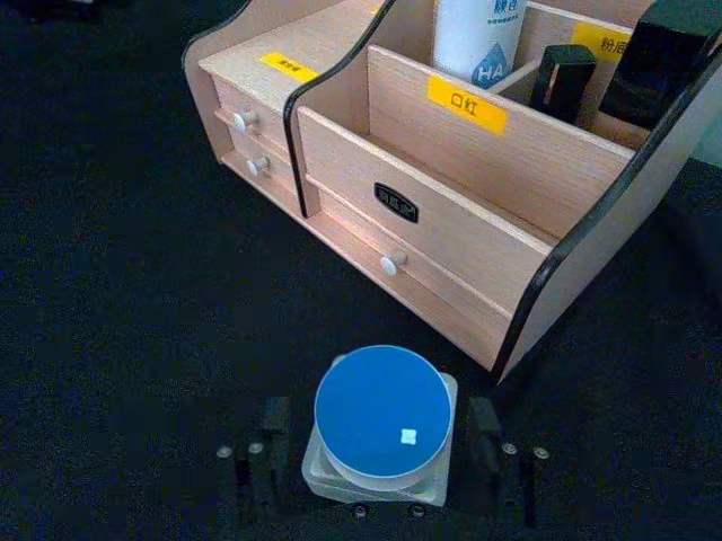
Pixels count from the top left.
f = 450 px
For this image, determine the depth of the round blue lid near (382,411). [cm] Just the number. 16.4
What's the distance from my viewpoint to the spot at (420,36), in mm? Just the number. 286
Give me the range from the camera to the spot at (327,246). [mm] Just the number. 304
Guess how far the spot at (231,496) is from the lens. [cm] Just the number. 12.0
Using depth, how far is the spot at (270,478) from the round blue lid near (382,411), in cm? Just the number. 5.2
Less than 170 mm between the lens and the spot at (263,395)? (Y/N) N
